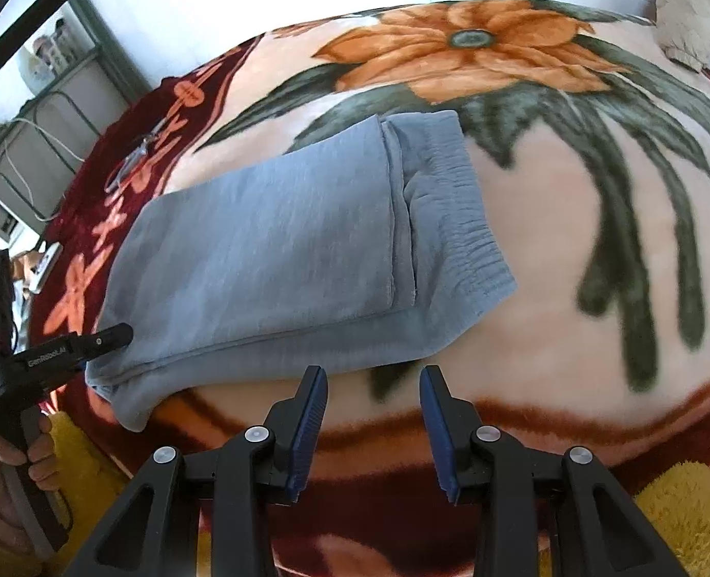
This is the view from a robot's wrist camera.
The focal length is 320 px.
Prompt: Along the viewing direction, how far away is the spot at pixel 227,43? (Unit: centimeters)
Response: Looks like 62 centimeters.

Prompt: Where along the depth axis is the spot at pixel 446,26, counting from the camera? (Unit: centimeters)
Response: It's about 38 centimeters away.

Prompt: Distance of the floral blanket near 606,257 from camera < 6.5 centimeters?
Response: no

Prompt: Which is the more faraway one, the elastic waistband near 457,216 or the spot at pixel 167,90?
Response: It would be the spot at pixel 167,90.

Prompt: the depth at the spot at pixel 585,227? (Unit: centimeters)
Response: The spot at pixel 585,227 sits about 16 centimeters away.

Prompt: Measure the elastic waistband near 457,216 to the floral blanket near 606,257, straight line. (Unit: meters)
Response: approx 0.10 meters

